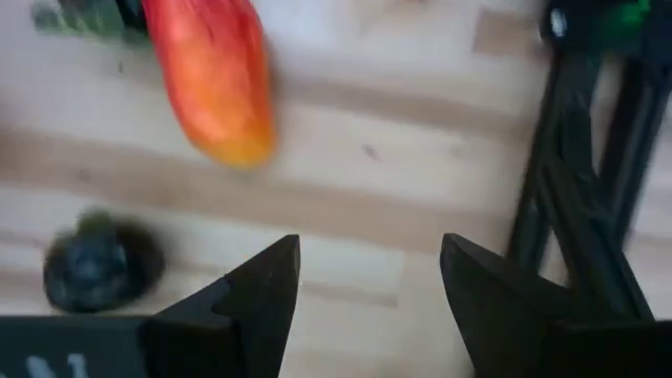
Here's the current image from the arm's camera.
Estimate depth: the spot at pixel (295, 122). (Unit: cm) Roughly is fine. Use a full sentence. The spot at pixel (295, 122) lies at roughly 24 cm from the camera.
Quick one: depth of the spot at pixel (322, 255)? (Unit: cm) Roughly is fine. Use a full sentence. From where the picture was taken, the spot at pixel (322, 255) is about 26 cm away.
What's the length of the vector from the spot at pixel (473, 59) to the spot at pixel (295, 122)? (Unit: cm) Roughly is fine. Use a full sentence. Between the spot at pixel (473, 59) and the spot at pixel (295, 122), the distance is 13 cm.
Camera distance of the spot at pixel (489, 266)? (Unit: cm) Roughly is fine. Use a full sentence. The estimated depth of the spot at pixel (489, 266) from the camera is 8 cm.
For this image, determine the depth of the spot at pixel (473, 59). (Unit: cm) Roughly is fine. Use a full sentence. Relative to the camera, the spot at pixel (473, 59) sits at a depth of 24 cm.
The spot at pixel (559, 148) from the spot at pixel (322, 255), distance? (Unit: cm) Roughly is fine. Use a full sentence. Going straight from the spot at pixel (559, 148) to the spot at pixel (322, 255) covers 18 cm.
Estimate how far from the lens the spot at pixel (516, 95) is. (Unit: cm) Roughly is fine. Use a full sentence. The spot at pixel (516, 95) appears at a camera distance of 25 cm.
